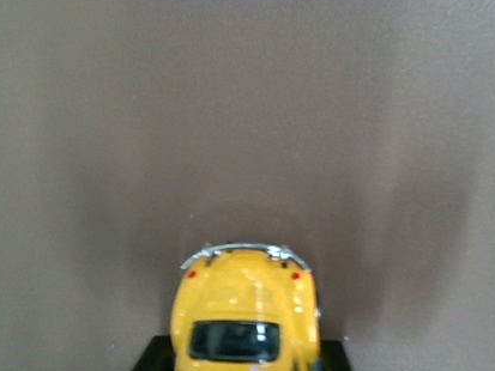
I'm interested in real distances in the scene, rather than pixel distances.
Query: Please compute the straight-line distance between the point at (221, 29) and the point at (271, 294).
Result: About 3.3 in.
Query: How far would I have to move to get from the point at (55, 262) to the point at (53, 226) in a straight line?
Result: approx 0.5 in
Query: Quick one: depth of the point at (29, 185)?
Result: Maybe 6.6 in.
